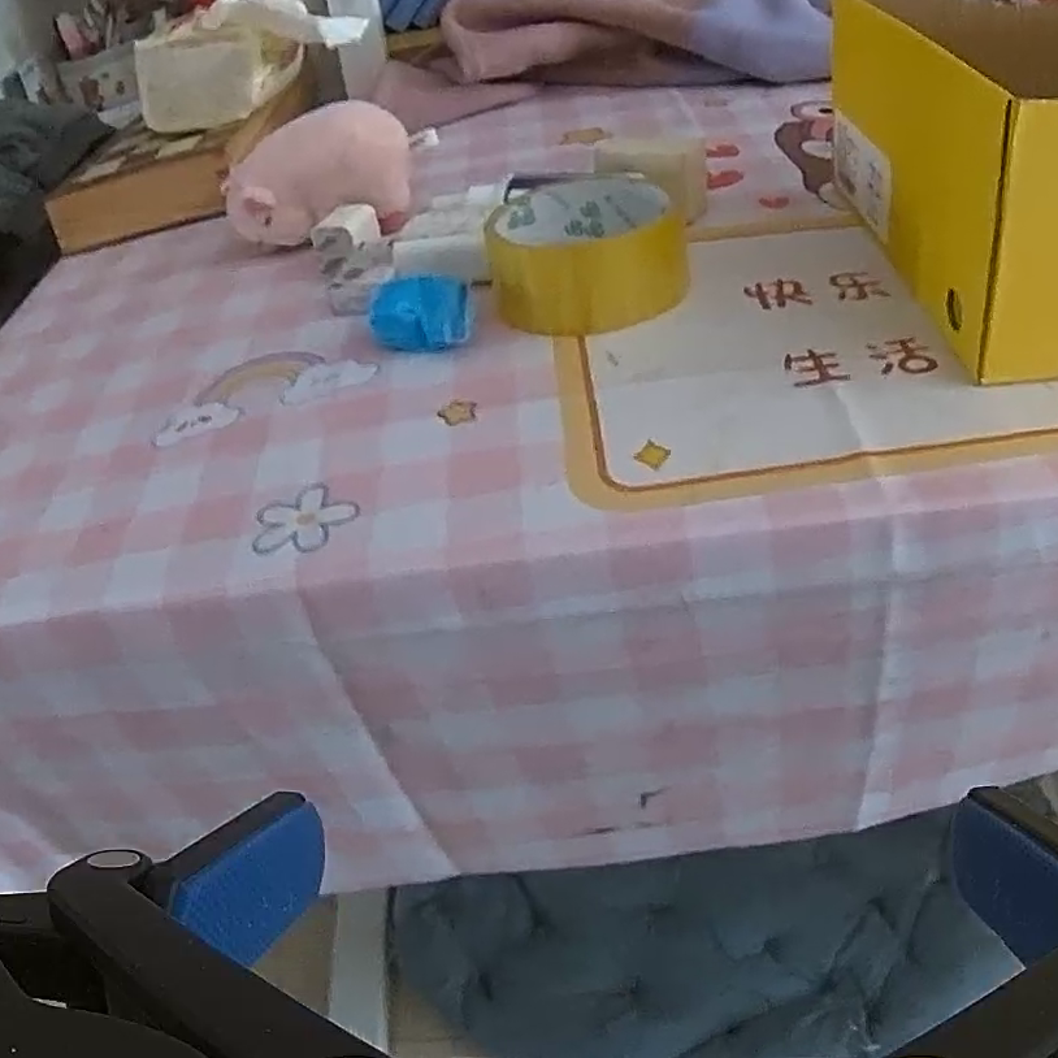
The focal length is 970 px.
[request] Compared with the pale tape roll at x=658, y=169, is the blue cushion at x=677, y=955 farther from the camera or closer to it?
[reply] farther
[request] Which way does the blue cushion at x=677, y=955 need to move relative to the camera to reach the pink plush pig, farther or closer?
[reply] closer
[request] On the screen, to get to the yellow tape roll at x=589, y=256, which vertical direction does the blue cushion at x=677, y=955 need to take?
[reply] up
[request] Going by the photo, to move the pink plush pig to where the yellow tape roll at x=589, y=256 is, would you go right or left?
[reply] right
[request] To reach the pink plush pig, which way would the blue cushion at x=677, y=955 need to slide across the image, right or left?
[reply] left
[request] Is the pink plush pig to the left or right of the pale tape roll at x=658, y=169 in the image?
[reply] left
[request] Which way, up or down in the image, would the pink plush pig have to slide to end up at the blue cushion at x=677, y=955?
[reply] down
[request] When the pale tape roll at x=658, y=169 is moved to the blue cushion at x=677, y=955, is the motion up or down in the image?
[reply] down
